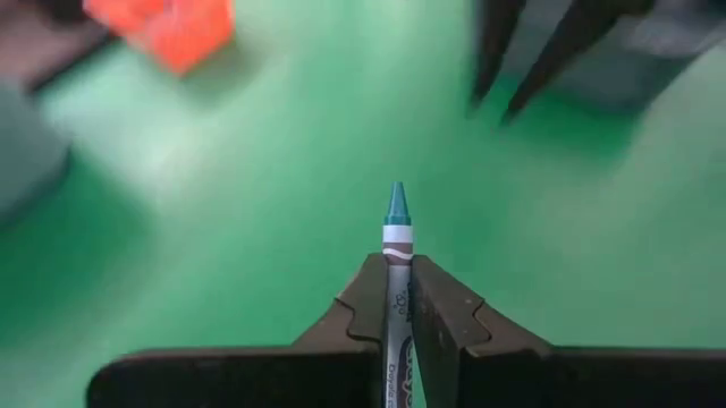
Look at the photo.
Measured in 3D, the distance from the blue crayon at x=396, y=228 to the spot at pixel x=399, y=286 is 2 centimeters.
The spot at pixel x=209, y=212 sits 33 centimeters from the camera.
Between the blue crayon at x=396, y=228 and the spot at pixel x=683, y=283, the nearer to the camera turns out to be the blue crayon at x=396, y=228.
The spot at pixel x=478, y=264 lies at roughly 28 centimeters from the camera.
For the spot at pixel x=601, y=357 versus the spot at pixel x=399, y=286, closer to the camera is the spot at pixel x=601, y=357.
